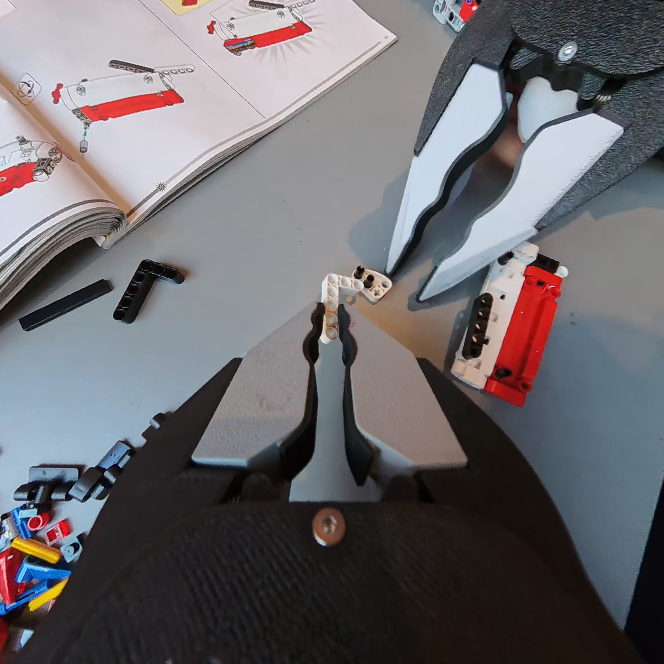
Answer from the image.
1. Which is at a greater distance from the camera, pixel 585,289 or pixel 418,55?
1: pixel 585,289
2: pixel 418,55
2
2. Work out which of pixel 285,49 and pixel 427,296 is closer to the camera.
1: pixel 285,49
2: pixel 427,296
2
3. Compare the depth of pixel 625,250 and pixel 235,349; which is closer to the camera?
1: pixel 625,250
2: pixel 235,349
2
